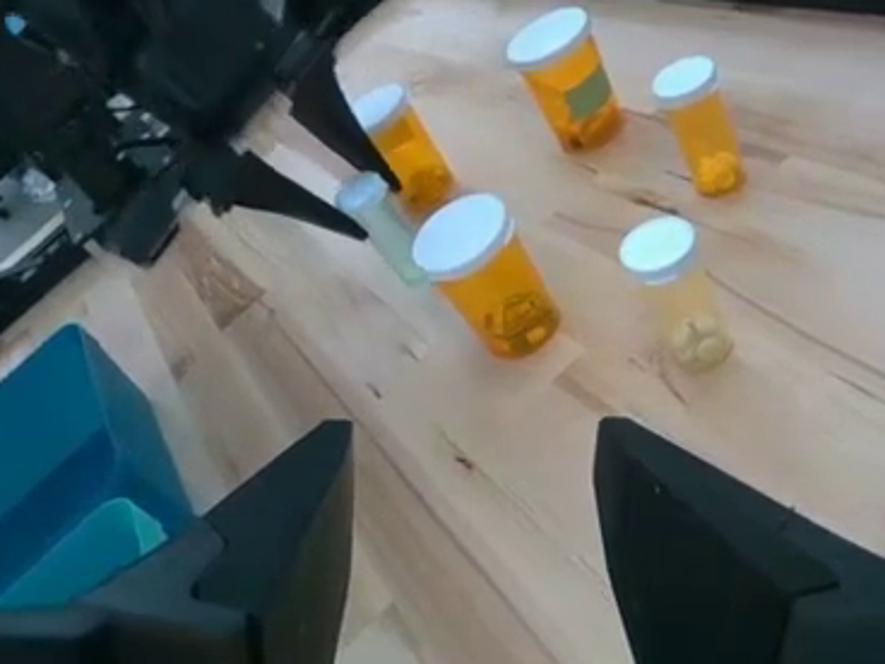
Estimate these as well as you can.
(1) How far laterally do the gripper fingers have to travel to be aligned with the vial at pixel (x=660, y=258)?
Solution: Right by 81 mm.
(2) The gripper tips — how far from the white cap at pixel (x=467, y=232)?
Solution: ~233 mm.
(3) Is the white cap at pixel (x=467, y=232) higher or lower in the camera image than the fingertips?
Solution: Higher.
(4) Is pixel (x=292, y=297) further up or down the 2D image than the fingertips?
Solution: Up.
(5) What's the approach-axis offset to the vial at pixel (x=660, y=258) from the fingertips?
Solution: ~169 mm.
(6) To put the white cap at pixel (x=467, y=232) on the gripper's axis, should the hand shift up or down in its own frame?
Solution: Down.
